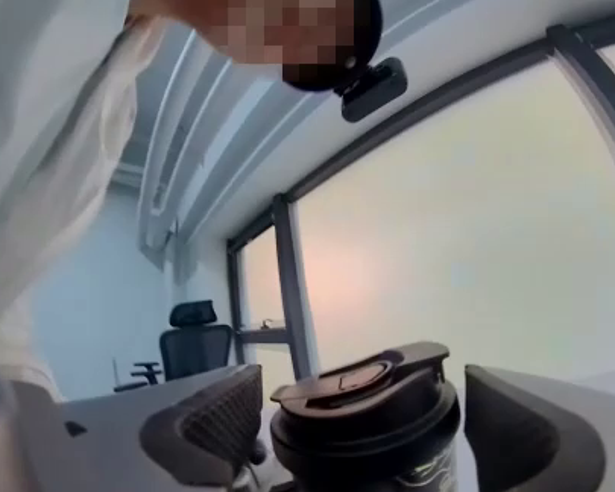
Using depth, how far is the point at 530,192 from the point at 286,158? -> 128.1cm
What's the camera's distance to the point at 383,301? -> 98.9cm
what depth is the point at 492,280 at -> 62.0cm
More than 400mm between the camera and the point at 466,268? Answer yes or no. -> yes
